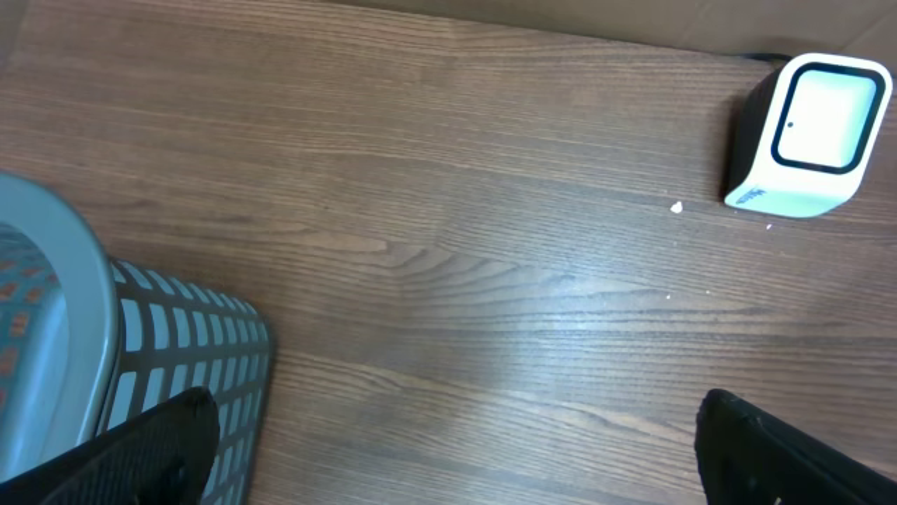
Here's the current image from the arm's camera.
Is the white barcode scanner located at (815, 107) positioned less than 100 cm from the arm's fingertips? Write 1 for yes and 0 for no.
1
